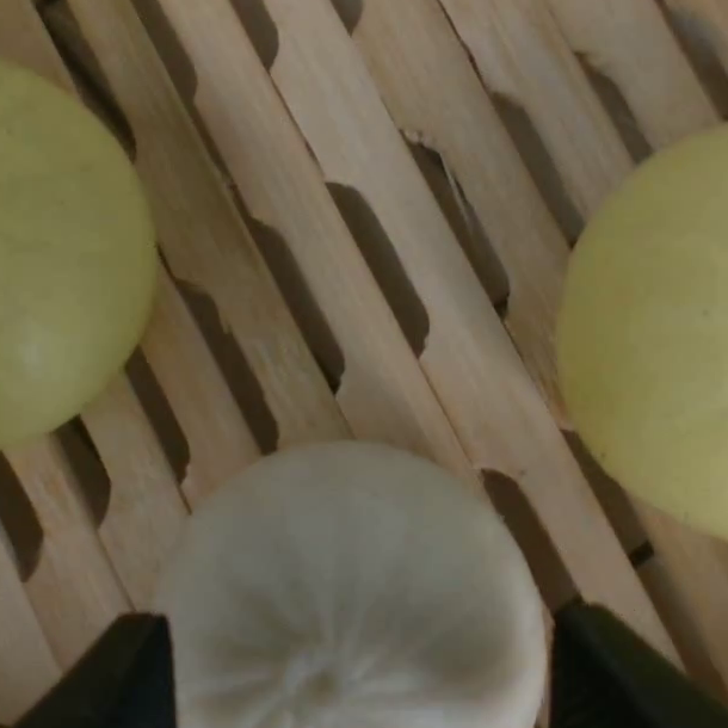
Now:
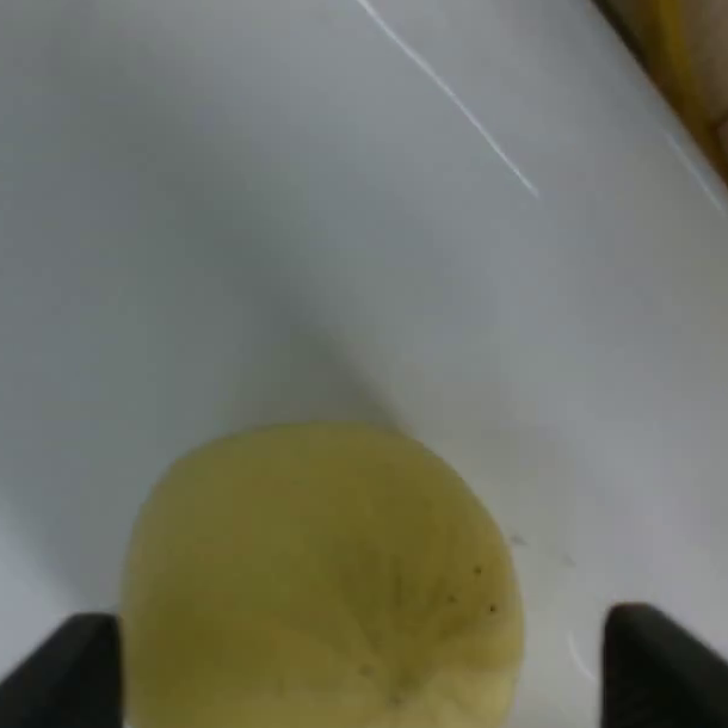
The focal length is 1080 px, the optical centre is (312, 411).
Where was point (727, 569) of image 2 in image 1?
out of view
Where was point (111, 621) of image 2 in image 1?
on the gripper
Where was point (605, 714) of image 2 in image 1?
on the gripper
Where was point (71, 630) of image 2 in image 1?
on the gripper
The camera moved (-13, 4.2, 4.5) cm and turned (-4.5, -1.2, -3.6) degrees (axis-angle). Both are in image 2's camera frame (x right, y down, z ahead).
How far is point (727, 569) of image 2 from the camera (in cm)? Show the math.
Same point in image 1: out of view, so can't triangulate
Estimated depth ≈ 15.0 cm
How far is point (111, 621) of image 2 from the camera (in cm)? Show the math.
Same point in image 1: it moves with the camera, so can't triangulate
Estimated depth ≈ 11.9 cm
